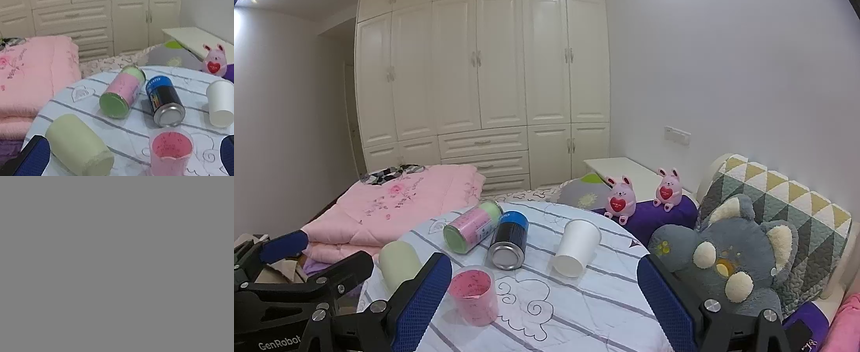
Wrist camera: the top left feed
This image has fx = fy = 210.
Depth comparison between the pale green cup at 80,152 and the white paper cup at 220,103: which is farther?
The white paper cup
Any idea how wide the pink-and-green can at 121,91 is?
0.062 metres
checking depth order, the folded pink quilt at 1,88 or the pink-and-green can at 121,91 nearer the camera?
The pink-and-green can
